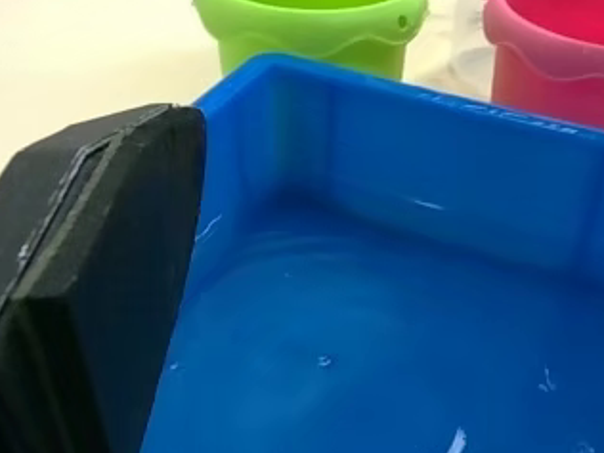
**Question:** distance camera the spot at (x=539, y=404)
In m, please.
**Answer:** 0.261

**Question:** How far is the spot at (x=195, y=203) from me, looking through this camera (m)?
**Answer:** 0.097

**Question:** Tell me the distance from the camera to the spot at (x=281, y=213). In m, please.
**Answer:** 0.345

